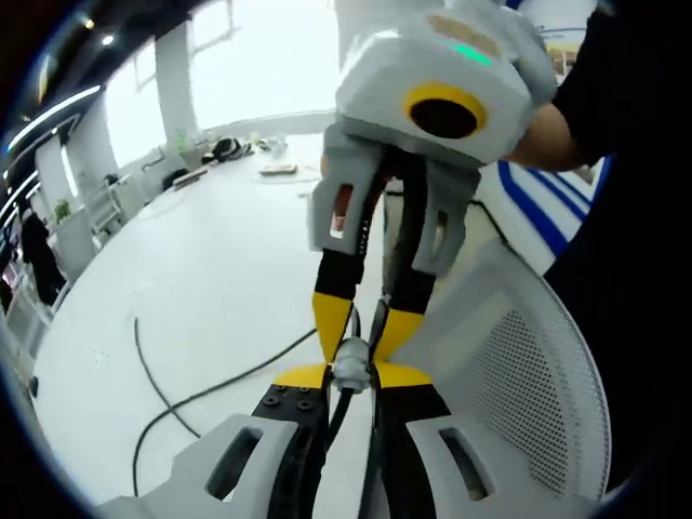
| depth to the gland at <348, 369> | 110mm. |
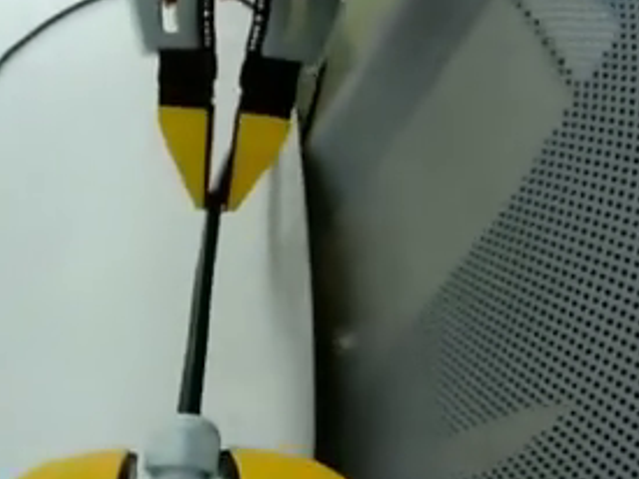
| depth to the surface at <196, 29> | 167mm. |
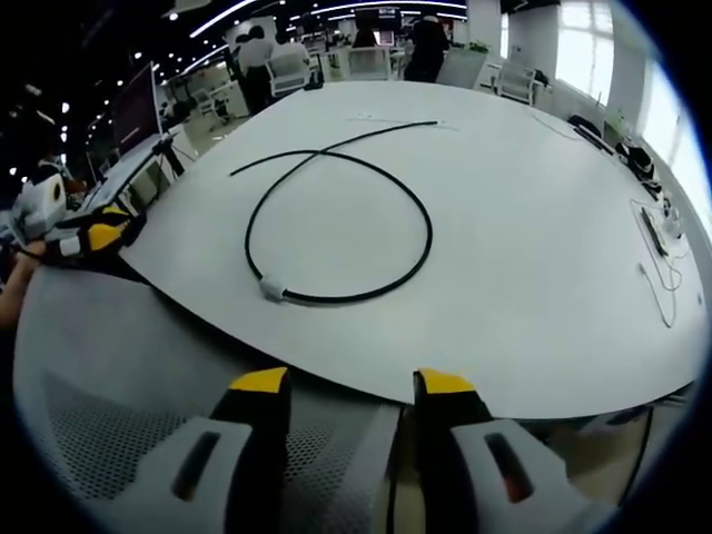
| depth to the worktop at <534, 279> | 225mm. |
